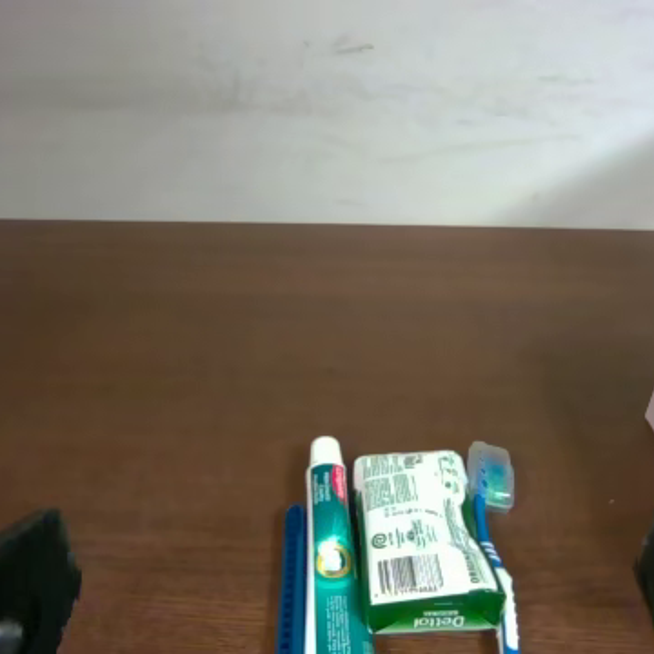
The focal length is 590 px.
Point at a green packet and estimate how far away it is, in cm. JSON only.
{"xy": [431, 591], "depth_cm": 23.4}
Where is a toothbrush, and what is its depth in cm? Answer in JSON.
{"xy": [489, 460], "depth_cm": 32.0}
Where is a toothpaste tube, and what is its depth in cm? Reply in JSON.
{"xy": [331, 507], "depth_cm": 28.2}
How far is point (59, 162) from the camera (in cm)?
60.0
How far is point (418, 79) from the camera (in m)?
0.54
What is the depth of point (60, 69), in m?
0.55
